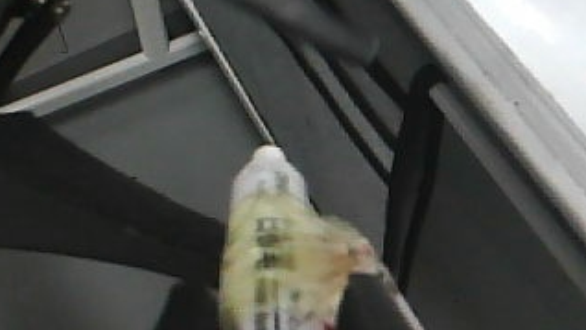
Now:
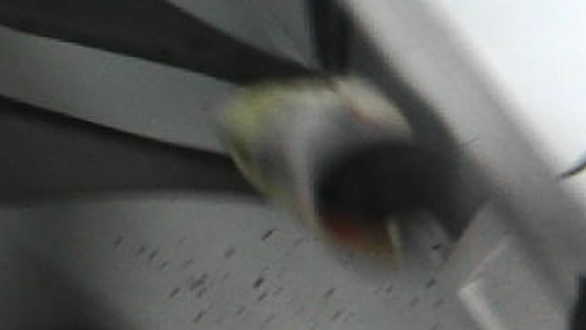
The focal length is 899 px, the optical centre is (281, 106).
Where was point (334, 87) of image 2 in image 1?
moved
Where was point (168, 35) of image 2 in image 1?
moved
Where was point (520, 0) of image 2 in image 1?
out of view
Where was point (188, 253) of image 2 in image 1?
out of view
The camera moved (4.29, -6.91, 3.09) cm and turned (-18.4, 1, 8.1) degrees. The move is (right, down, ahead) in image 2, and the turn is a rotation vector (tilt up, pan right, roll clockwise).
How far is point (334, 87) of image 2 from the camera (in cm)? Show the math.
Same point in image 1: it moved, so can't triangulate
Estimated depth ≈ 16.8 cm
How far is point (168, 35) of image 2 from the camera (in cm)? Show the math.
Same point in image 1: it moved, so can't triangulate
Estimated depth ≈ 16.1 cm
